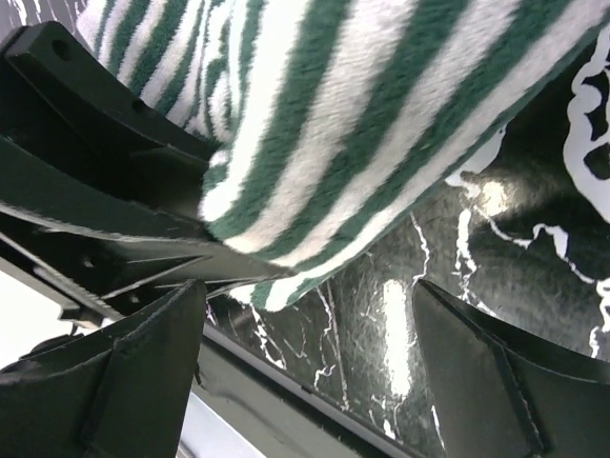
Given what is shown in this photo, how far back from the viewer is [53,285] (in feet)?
0.518

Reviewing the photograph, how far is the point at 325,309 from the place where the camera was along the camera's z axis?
239 mm

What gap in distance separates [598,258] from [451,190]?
0.050m

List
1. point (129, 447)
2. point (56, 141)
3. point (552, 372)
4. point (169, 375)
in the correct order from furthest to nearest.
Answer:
point (56, 141) → point (169, 375) → point (129, 447) → point (552, 372)

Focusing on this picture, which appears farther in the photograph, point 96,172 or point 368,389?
point 368,389

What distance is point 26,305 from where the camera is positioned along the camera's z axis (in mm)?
692

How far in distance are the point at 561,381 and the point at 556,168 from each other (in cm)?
8.2

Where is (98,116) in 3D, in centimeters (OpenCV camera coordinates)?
(-8.0, -4.3, 16.0)

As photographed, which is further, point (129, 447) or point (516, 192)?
point (516, 192)

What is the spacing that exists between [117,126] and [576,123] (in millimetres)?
158

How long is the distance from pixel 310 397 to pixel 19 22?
17.31 inches

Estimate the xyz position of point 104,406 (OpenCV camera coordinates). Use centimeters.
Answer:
(-3.7, 3.3, 7.6)

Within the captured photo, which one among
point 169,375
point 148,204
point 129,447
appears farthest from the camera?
point 148,204

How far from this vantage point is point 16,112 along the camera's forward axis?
14.5 centimetres

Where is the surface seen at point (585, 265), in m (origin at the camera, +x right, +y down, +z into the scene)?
(0.088, 0.012, 0.126)

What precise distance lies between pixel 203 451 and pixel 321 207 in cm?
64.7

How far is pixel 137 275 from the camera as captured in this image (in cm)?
16.6

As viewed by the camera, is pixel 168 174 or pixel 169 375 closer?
pixel 169 375

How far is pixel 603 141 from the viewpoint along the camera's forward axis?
4.32 inches

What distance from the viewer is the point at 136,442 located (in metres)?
0.090

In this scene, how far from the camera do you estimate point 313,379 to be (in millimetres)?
286

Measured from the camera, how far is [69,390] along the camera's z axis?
66 millimetres

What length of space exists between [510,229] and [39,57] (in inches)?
6.79
